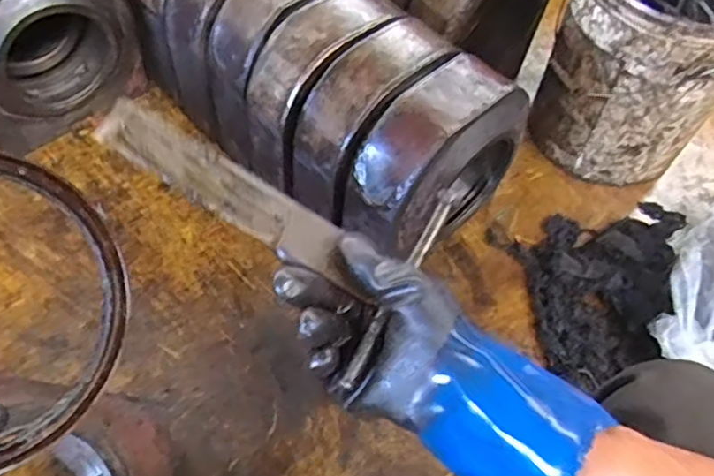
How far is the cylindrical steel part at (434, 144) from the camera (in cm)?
89.2
